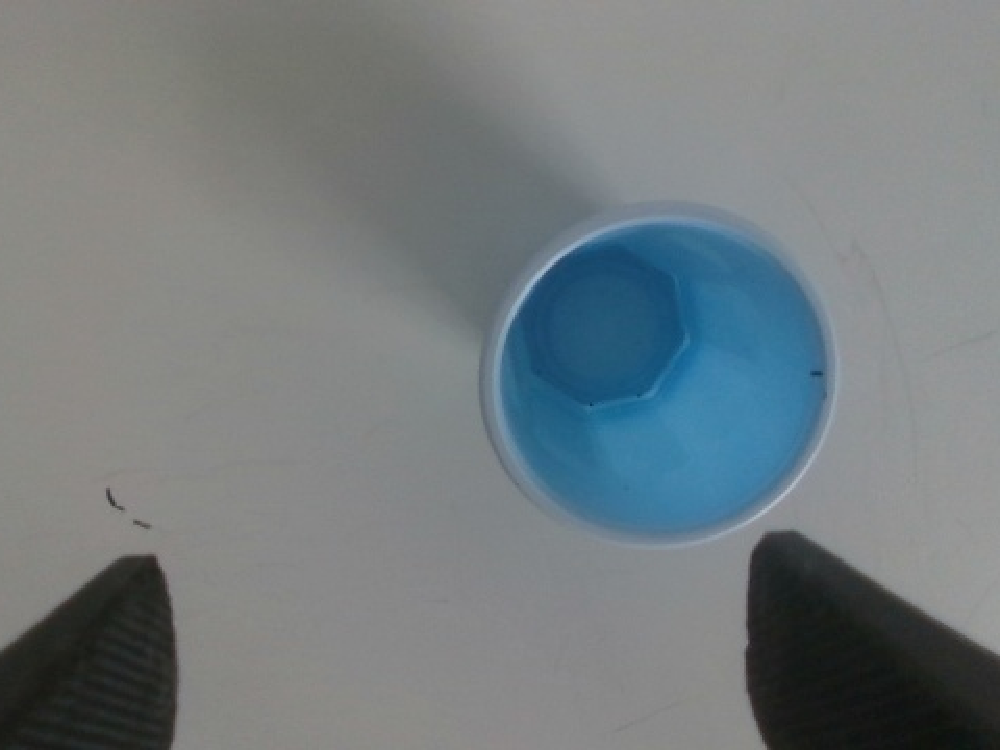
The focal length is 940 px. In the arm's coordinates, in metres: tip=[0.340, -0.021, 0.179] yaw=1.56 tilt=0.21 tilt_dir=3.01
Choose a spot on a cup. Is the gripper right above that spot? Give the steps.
Cup: pixel (657, 371)
Where the gripper would land: (439, 404)
Error right in the picture ≈ 0.060 m
Error up in the picture ≈ 0.008 m
Picture right, in the arm's axes = (cos(yaw), sin(yaw)) = (cos(1.56), sin(1.56)) = (0.011, 1.000)
Picture up, in the arm's axes = (-sin(yaw), cos(yaw)) = (-1.000, 0.011)
Move = error right × picture right + error up × picture up = 0.060 × (0.011, 1.000) + 0.008 × (-1.000, 0.011) = (-0.007, 0.060) m
Goal = tip + move = (0.340, -0.021) + (-0.007, 0.060) = (0.333, 0.039) m
Distance to move = √((-0.007)² + 0.060²) = 0.060 m
Lined up (within 0.02 m)? 0.060 ≥ 0.02, so no
